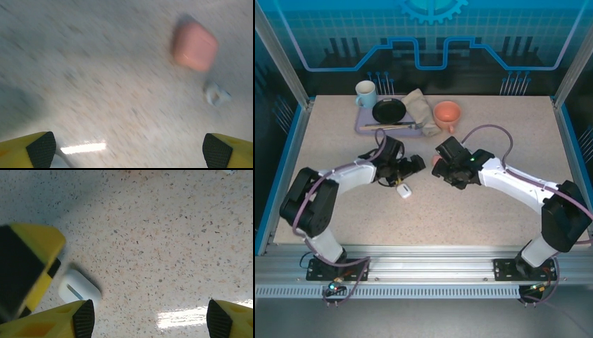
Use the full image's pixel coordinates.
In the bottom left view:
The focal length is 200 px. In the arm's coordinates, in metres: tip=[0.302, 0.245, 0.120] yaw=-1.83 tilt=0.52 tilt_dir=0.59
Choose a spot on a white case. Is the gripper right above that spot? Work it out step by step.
White case: pixel (78, 290)
Spot straight below the gripper: (193, 260)
Gap right in the image: about -0.141 m
Gap up in the image: about -0.050 m
Image right, in the arm's axes = (cos(yaw), sin(yaw)) = (cos(-1.83), sin(-1.83)) = (-0.256, -0.967)
Image up, in the arm's axes = (-sin(yaw), cos(yaw)) = (0.967, -0.256)
Move = gap right * image right + gap up * image up = -0.141 * (-0.256, -0.967) + (-0.050) * (0.967, -0.256) = (-0.012, 0.149) m
Target = tip + move = (0.302, 0.245) + (-0.012, 0.149) = (0.290, 0.394) m
Distance to move = sqrt((-0.012)^2 + 0.149^2) = 0.149 m
Lined up (within 0.02 m)? 0.149 >= 0.02, so no
